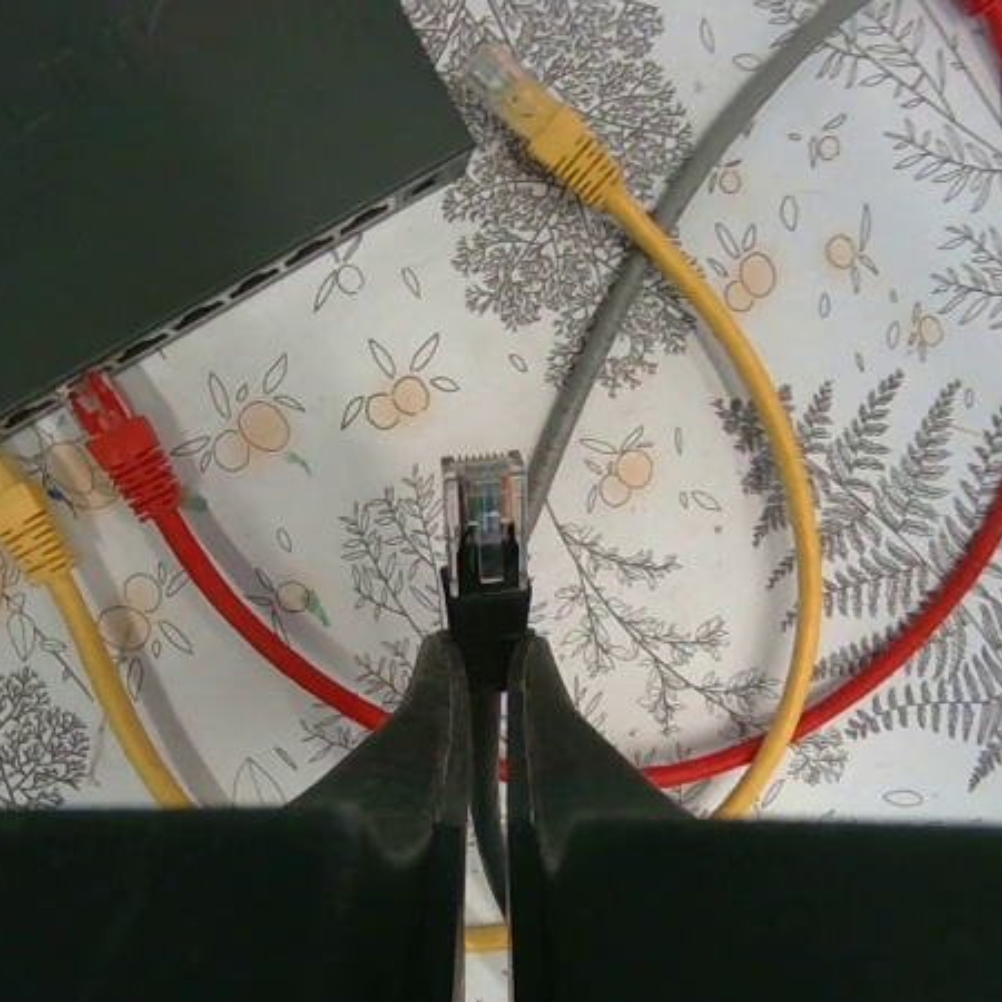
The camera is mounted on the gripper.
Prompt: Give your best guess for how wide the red plug at x=123, y=439 is. In cm, please.
Response: 1.4 centimetres

Prompt: how far away is the yellow plug at x=553, y=128 from the red plug at x=123, y=439
A. 12.0 centimetres
B. 5.5 centimetres
Response: A

Prompt: the depth at the red plug at x=123, y=439?
A. 19.4 centimetres
B. 28.3 centimetres
Response: A

